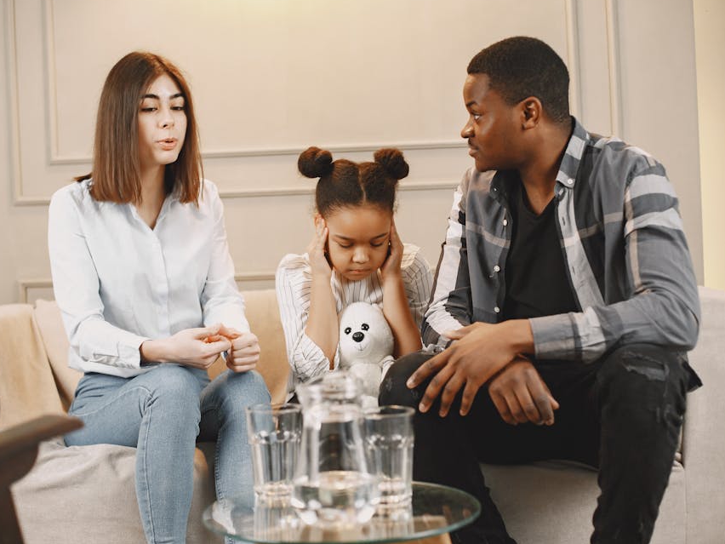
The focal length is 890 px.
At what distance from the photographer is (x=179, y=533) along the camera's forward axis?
5.48ft

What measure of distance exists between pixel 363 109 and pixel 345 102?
63mm

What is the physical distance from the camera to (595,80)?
2.91 meters

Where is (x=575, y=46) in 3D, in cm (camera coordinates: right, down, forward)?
(69, -73, 290)

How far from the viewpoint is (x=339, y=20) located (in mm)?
2909

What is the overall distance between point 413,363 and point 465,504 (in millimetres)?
544

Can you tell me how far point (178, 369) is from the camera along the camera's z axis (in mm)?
1819

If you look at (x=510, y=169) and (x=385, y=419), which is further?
(x=510, y=169)

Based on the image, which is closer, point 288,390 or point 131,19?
point 288,390

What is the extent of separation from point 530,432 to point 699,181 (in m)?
1.47

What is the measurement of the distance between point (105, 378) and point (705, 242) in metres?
2.10

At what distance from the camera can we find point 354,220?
212 cm

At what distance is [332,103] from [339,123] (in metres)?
0.07

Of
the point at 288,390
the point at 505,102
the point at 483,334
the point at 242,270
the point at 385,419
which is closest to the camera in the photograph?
the point at 385,419

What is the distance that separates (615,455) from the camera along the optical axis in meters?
1.42

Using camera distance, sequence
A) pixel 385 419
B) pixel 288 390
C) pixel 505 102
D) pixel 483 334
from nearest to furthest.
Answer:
pixel 385 419 < pixel 483 334 < pixel 505 102 < pixel 288 390

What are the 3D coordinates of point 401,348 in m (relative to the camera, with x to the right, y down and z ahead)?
(0.09, 0.18, 2.13)

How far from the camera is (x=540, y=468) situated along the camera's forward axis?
1.78 m

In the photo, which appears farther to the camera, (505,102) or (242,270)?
(242,270)

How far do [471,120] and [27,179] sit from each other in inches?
67.7

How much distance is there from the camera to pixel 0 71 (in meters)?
2.94

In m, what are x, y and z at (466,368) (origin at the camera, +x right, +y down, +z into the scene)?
(0.18, 0.17, 1.56)

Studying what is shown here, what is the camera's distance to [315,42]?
291 centimetres
